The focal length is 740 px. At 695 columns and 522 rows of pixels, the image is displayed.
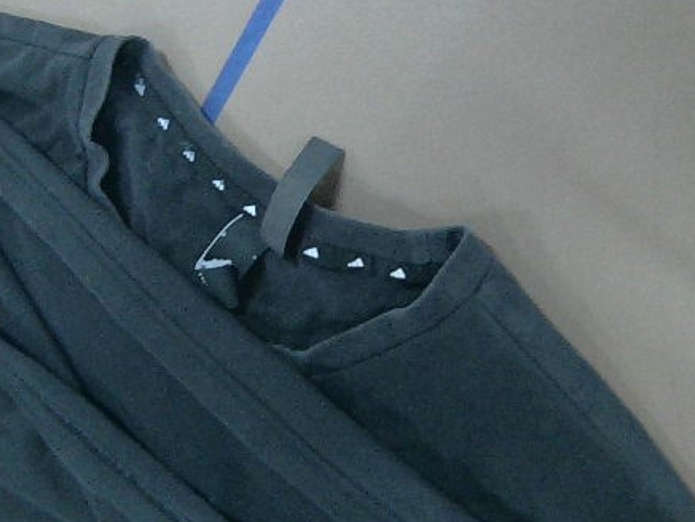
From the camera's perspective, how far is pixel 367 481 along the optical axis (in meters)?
0.320

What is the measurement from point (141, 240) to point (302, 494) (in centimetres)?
13.7

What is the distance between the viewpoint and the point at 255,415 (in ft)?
1.083

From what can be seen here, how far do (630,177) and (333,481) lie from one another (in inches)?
6.89

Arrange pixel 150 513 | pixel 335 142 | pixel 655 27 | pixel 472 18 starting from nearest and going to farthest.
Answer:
pixel 655 27
pixel 472 18
pixel 335 142
pixel 150 513

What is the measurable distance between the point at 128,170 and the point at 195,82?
5.3 centimetres

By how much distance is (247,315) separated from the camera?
1.103 ft

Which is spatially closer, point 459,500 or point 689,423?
point 689,423

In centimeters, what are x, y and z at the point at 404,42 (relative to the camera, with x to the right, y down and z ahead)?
(2.4, -9.1, 30.5)

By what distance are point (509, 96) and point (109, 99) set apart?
0.187 metres

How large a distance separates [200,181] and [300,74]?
0.222ft

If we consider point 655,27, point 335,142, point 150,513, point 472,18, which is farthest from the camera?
point 150,513

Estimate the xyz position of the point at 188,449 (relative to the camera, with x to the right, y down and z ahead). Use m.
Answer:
(-0.074, 0.088, 0.346)

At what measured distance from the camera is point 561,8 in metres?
0.285

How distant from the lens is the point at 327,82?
31.7 centimetres

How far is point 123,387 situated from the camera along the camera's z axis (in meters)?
0.355

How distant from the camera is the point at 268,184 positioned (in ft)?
1.069

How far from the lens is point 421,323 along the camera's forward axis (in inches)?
12.16

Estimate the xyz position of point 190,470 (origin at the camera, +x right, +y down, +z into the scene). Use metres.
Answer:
(-0.073, 0.097, 0.346)

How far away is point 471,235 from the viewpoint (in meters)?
0.298

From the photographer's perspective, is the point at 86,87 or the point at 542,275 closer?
the point at 542,275

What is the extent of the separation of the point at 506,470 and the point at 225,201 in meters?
0.166

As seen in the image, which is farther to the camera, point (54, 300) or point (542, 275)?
point (54, 300)
